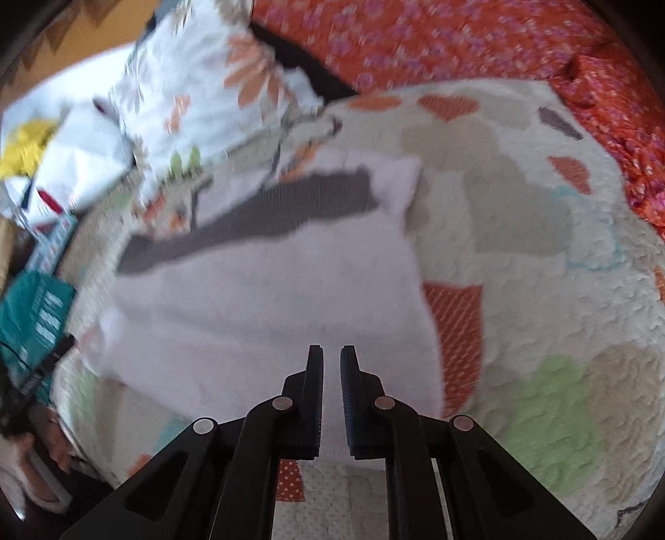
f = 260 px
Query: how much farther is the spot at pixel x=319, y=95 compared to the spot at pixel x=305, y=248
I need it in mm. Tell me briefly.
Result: By about 199 mm.
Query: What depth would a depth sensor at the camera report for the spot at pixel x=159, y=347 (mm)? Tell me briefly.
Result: Roughly 208 mm.
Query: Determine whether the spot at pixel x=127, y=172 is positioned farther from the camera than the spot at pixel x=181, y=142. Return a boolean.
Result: true
